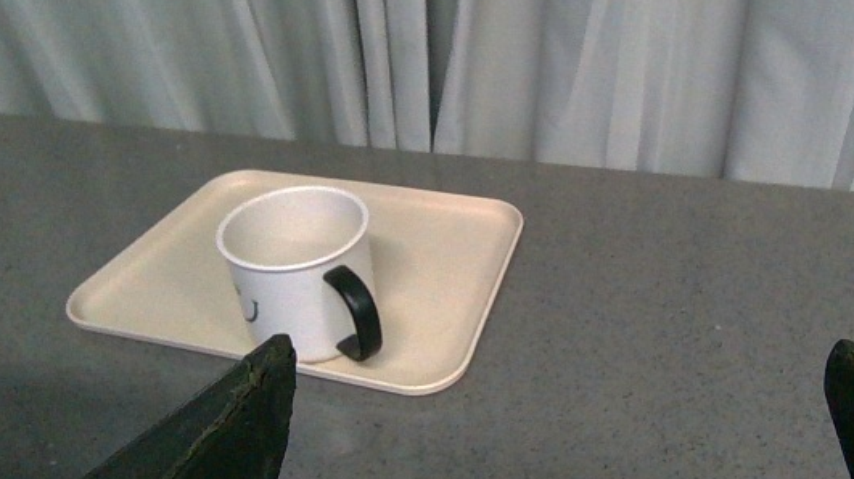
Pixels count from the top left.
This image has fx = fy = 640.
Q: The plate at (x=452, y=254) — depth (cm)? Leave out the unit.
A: 53
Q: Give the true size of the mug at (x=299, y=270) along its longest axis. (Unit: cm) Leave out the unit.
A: 12
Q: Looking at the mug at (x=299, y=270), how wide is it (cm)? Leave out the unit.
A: 8
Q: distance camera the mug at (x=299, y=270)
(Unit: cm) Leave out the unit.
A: 38
